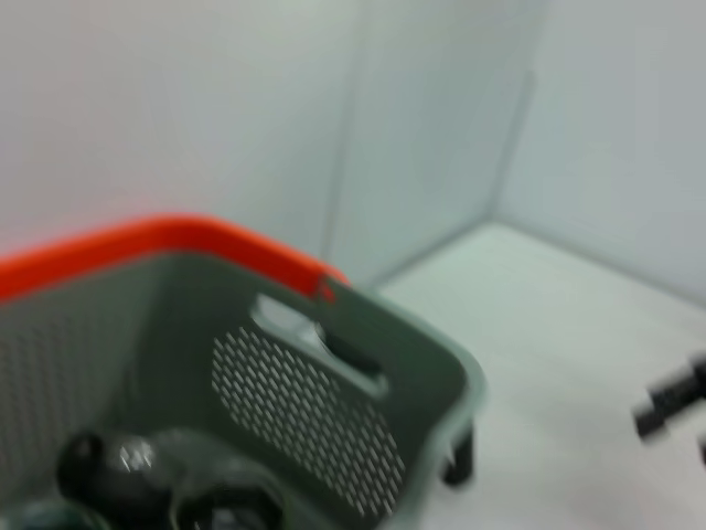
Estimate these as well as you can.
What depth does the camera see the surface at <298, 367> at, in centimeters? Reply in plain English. Around 45.5 cm.
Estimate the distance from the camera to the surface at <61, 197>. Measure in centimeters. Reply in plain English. 39.3 cm.
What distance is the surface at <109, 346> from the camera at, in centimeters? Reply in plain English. Depth: 45.3 cm.
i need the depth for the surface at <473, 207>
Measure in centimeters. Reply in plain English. Roughly 88.4 cm.
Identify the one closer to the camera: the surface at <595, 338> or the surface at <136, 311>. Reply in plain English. It looks like the surface at <136, 311> is nearer.
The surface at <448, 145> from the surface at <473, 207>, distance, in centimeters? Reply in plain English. ~15.5 cm
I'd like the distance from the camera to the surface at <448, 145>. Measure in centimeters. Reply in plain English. 75.0 cm from the camera.
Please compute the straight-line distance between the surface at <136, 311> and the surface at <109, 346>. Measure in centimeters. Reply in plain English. That's roughly 2.8 cm.
